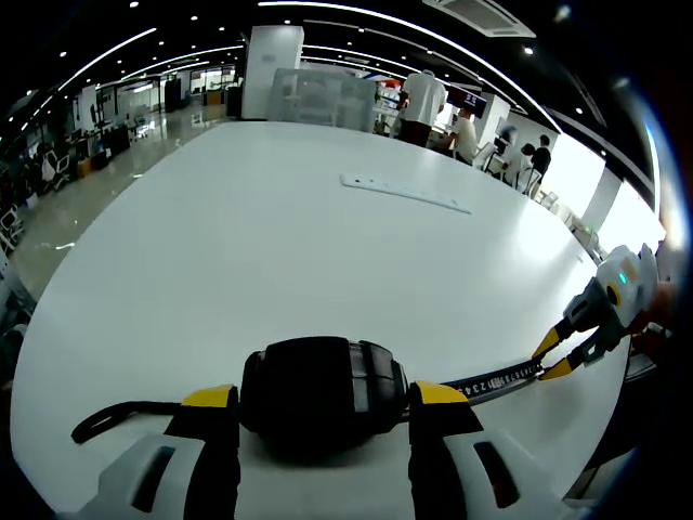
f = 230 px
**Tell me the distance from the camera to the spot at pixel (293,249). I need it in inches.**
about 9.3 inches

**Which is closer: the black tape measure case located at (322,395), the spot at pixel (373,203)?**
the black tape measure case located at (322,395)

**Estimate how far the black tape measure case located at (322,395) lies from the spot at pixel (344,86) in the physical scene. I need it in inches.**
about 45.5 inches

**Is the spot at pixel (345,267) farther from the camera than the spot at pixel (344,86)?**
no

